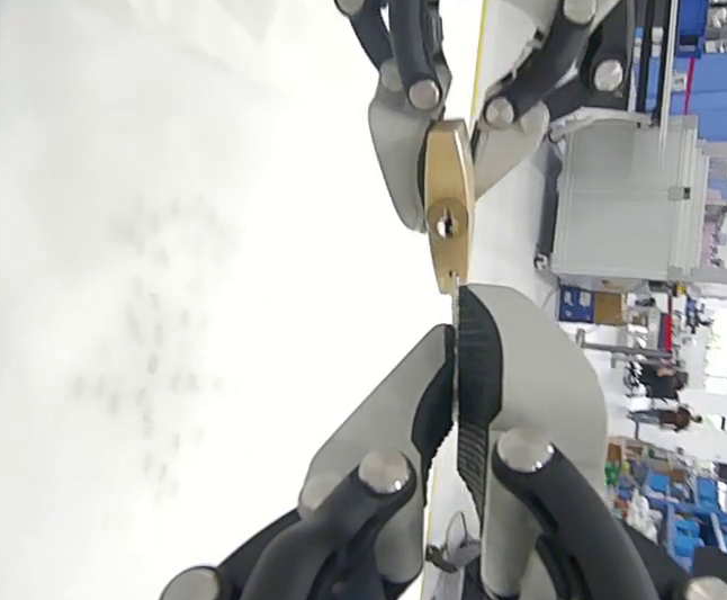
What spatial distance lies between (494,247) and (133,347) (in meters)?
2.41

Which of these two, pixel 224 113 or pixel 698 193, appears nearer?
pixel 224 113

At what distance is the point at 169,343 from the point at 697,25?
118.21 inches

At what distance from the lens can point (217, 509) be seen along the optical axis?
29.8cm

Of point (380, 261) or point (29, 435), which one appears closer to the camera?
point (29, 435)

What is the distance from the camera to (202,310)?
0.926ft

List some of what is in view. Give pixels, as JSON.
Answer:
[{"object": "thin key", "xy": [458, 330]}]

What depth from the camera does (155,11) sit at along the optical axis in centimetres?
24.9

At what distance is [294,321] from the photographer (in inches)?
13.38

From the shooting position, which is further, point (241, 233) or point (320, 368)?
point (320, 368)

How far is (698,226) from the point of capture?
2635mm

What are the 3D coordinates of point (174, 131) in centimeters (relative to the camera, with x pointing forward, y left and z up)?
(26.2, 8.6, 7.9)

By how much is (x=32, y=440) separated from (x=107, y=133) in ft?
0.42

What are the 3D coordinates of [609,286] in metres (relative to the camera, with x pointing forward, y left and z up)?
(3.157, -1.552, 0.089)

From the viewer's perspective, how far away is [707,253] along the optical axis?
279.5cm

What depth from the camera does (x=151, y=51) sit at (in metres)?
0.25

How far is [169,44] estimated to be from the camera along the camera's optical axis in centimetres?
25.6

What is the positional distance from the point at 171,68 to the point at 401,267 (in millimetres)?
233
